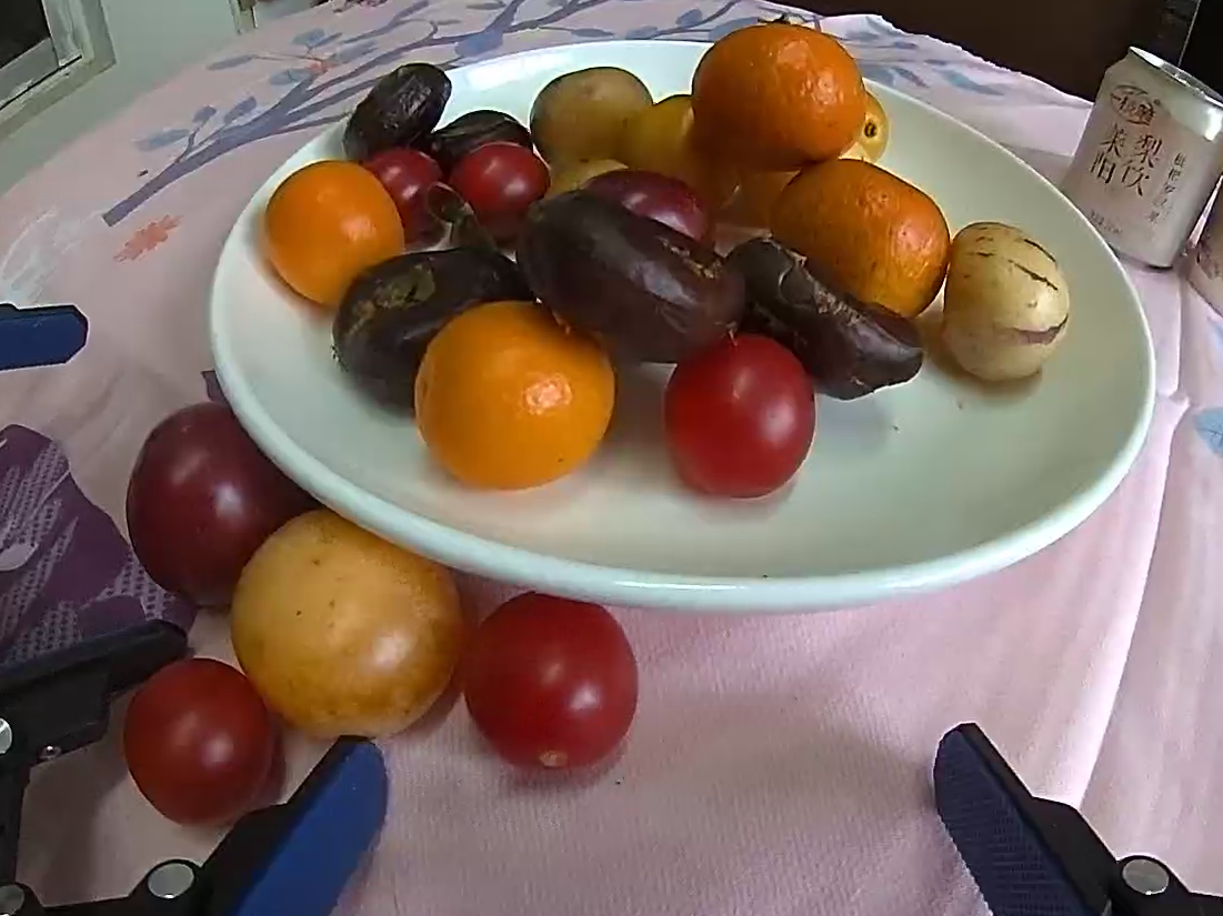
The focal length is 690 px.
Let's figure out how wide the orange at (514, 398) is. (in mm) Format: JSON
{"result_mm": 37}
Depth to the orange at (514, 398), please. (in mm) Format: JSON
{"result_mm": 112}
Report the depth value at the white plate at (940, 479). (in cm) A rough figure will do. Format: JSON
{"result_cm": 14}
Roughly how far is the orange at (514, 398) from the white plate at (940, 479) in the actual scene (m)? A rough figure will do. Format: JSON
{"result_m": 0.09}
